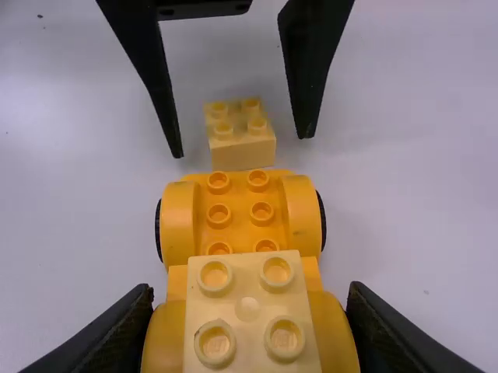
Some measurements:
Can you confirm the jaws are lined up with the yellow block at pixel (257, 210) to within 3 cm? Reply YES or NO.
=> YES
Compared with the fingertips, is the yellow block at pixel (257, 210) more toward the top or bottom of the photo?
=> top
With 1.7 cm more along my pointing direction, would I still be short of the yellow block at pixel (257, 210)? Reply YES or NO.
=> YES
